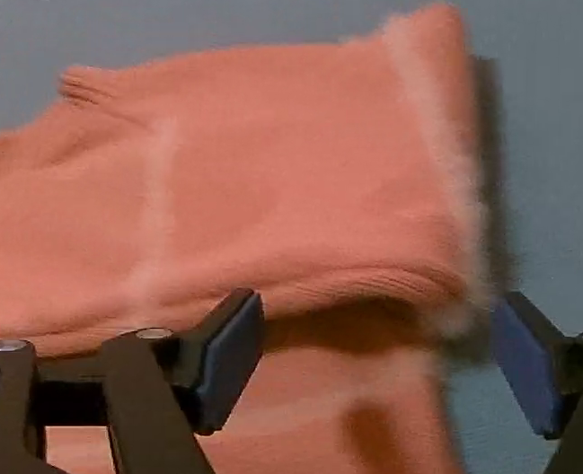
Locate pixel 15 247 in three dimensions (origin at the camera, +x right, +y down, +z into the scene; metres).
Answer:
(-0.133, 0.008, 0.304)

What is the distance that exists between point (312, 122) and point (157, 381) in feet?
0.631

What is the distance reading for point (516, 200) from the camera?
231 mm

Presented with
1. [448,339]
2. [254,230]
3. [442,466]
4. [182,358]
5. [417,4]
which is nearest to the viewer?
[182,358]

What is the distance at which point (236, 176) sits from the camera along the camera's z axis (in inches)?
10.42

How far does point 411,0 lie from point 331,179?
0.491ft

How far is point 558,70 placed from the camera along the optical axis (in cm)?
26.2

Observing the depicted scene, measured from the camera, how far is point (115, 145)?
31.6 cm

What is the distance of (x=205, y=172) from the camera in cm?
27.4

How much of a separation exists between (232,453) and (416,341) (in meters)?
0.067

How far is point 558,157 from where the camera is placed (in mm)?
234

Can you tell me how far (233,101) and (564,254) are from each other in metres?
0.163

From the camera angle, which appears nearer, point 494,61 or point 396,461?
point 396,461

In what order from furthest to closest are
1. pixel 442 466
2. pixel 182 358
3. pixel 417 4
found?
pixel 417 4 → pixel 442 466 → pixel 182 358

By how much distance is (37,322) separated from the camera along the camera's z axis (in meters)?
0.262

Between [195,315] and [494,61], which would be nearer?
[195,315]

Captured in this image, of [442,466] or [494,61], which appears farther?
[494,61]

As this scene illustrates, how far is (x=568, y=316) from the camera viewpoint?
0.195 metres

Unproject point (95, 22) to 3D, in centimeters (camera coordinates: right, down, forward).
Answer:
(-15.5, -16.0, 48.4)

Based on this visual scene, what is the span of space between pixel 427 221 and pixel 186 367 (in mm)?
123

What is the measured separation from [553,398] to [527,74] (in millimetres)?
208

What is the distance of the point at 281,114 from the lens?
279mm

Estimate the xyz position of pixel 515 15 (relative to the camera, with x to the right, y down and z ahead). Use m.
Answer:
(0.106, -0.105, 0.296)
